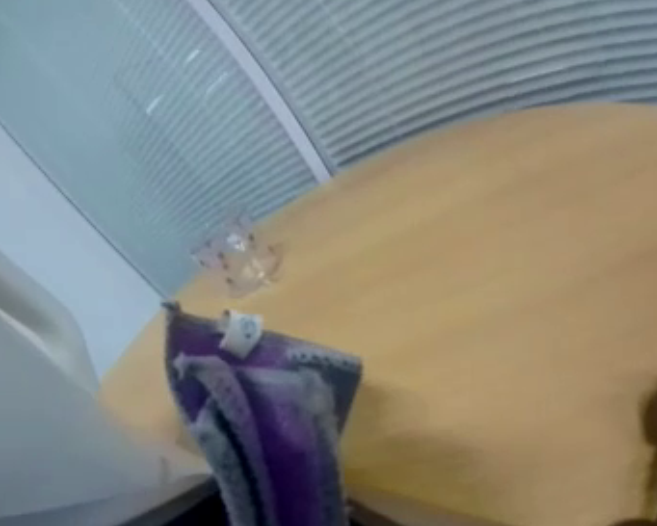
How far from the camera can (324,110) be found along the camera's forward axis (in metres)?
0.591

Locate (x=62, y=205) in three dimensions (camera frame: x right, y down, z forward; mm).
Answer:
(-1202, -337, 1028)

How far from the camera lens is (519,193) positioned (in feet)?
0.841

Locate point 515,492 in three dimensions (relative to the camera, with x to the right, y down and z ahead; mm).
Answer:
(82, 87, 89)

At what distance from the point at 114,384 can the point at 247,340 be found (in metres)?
0.461

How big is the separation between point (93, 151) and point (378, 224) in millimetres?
1044

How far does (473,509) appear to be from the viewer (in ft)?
0.292

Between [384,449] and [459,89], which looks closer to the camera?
[384,449]

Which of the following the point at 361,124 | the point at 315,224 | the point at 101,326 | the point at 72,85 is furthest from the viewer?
the point at 101,326

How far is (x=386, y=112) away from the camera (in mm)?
559

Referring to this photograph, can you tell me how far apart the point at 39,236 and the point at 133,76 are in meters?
0.968

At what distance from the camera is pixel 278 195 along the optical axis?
757 mm

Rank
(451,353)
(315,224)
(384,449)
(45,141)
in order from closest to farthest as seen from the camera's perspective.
(384,449)
(451,353)
(315,224)
(45,141)

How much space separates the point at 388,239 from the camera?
11.78 inches

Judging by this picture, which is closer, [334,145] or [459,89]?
[459,89]

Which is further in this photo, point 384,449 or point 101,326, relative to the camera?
point 101,326

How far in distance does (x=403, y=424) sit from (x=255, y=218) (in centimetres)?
76.8

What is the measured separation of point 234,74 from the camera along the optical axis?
0.578 m

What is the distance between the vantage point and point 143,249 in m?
1.112

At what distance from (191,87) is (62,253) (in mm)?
1071

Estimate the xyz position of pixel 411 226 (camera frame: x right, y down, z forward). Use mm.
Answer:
(82, -37, 297)

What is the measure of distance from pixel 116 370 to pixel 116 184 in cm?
78.6

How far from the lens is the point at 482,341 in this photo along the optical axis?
158mm
